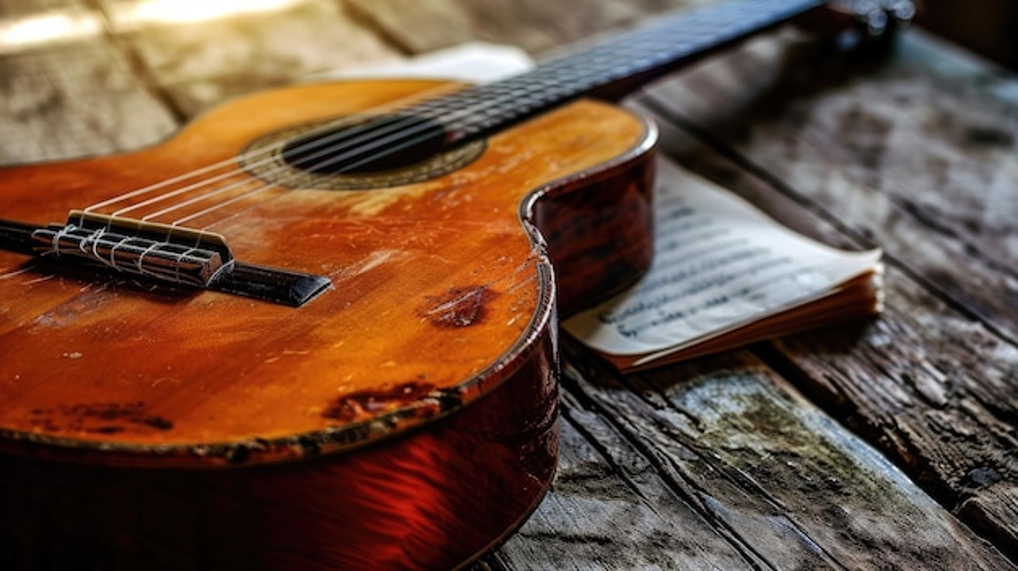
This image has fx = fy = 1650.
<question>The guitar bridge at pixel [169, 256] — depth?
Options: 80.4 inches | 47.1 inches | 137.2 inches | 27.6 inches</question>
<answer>27.6 inches</answer>
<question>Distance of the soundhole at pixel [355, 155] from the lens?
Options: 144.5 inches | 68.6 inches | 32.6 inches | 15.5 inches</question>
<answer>32.6 inches</answer>
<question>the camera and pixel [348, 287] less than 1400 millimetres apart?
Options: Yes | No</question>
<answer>Yes</answer>
